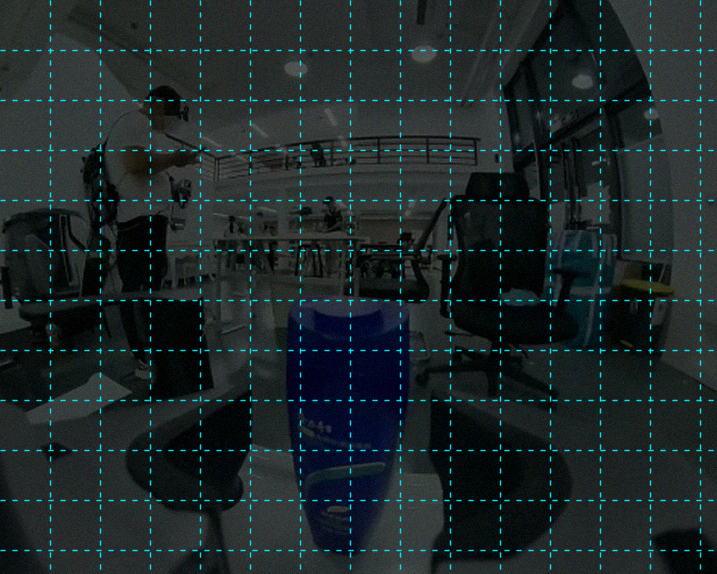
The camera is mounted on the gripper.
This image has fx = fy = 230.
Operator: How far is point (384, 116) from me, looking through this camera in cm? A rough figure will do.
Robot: ~499 cm
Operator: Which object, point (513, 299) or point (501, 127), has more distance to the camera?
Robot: point (501, 127)
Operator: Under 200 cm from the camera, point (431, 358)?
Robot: yes
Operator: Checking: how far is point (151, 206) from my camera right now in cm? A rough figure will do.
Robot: ~80 cm
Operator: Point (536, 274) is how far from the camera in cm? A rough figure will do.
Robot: ~103 cm
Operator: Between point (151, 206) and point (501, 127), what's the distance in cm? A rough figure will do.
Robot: ~573 cm
